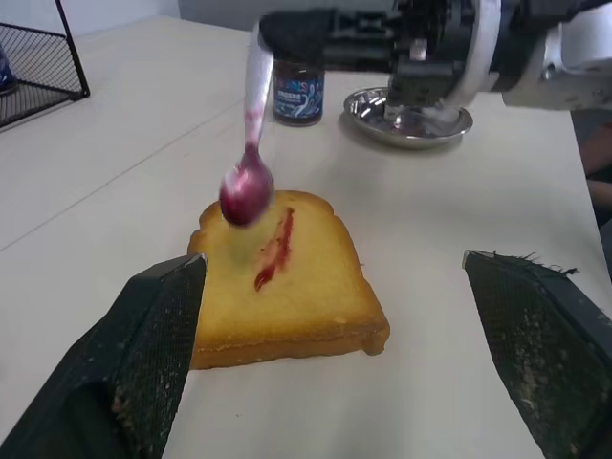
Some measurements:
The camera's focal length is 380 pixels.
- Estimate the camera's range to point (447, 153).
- 388mm
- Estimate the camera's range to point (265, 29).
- 199mm
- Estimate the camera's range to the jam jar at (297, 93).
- 393mm
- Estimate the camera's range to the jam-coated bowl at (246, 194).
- 197mm
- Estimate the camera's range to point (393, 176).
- 349mm
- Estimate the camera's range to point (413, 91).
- 206mm
